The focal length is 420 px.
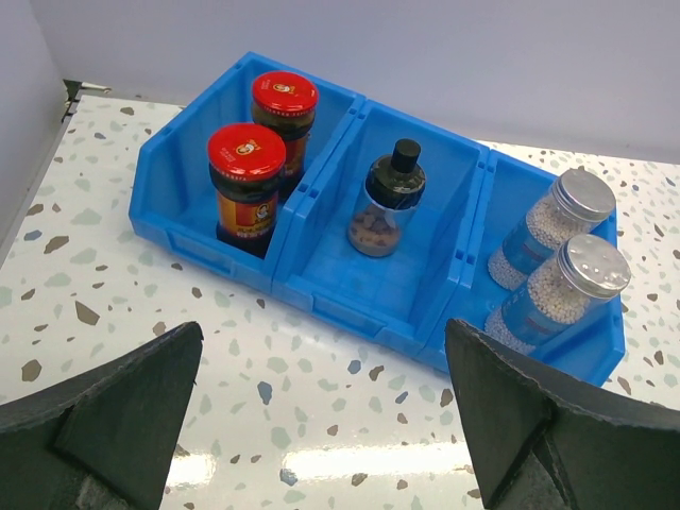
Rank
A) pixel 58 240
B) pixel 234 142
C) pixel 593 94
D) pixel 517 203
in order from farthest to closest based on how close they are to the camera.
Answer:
pixel 593 94 → pixel 517 203 → pixel 58 240 → pixel 234 142

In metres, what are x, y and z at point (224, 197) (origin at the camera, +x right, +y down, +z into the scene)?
(-0.108, -0.054, 0.366)

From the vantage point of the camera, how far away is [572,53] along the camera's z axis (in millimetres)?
580

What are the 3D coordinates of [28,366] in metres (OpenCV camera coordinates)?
(-0.271, 0.092, 0.349)

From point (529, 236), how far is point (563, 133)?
1.228ft

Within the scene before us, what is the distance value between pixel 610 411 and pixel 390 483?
330mm

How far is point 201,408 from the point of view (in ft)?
1.17

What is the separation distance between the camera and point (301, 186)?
0.38 m

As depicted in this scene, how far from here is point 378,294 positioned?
0.46 meters

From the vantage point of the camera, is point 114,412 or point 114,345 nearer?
point 114,412

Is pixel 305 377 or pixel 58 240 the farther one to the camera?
pixel 58 240

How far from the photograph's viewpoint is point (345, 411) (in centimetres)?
38.0

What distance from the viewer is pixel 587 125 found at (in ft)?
2.27

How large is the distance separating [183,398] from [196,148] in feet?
1.19

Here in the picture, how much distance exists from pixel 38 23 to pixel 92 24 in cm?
6.1

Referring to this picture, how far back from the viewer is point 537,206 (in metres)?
0.43

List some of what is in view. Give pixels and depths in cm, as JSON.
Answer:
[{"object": "bin", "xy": [351, 308], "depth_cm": 38.3}]

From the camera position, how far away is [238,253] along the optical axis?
1.272 feet
